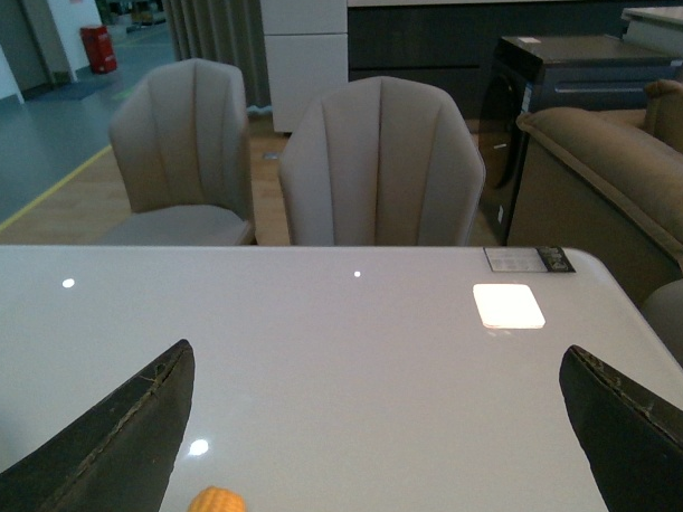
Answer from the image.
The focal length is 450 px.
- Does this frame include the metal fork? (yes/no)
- No
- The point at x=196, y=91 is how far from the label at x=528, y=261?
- About 43.0 inches.
